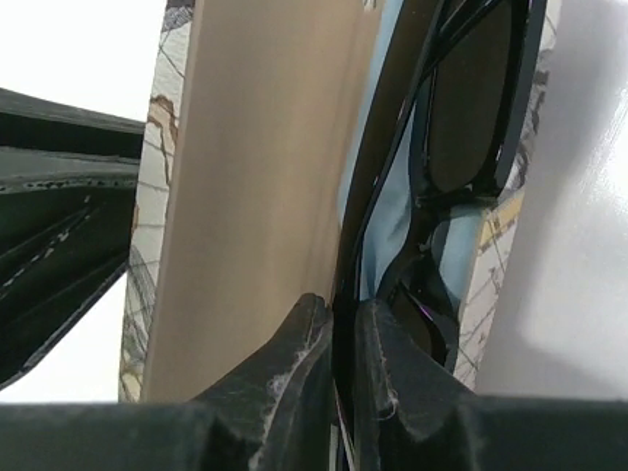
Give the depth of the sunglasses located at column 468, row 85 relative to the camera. approximately 12.7 cm
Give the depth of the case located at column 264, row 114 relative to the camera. approximately 13.7 cm
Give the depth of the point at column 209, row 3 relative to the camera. approximately 12.0 cm
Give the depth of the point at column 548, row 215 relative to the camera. approximately 14.1 cm
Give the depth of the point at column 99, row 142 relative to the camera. approximately 16.7 cm
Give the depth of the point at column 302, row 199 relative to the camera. approximately 14.5 cm
